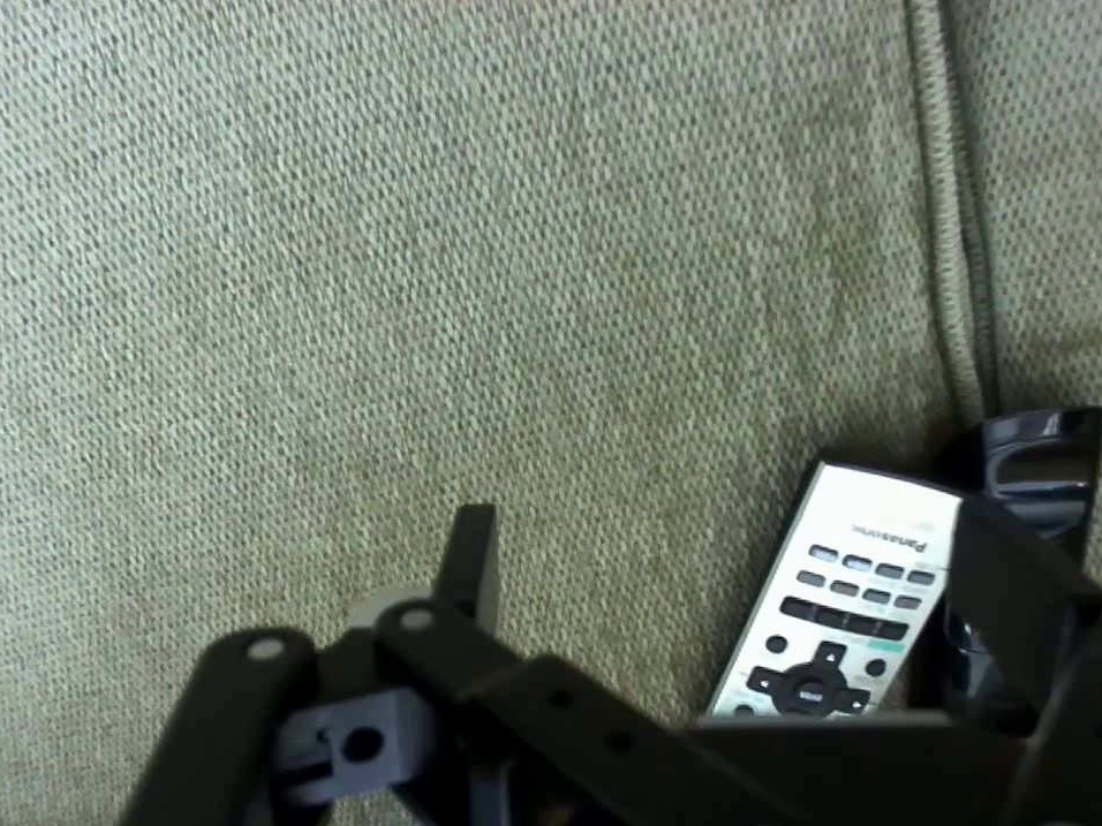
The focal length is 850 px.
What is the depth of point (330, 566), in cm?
26.8
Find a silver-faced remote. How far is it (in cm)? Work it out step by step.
Pixel: (854, 585)
Endpoints: (769, 576), (913, 640)
Size in the image = sqrt((913 - 769)^2 + (640 - 576)^2) = 158 px
Actual size ≈ 4.9 cm
Distance = focal length * actual size / size in the image = 850 * 4.9 / 158 = 26.4 cm
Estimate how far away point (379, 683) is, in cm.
11.2
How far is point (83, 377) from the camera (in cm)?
24.9
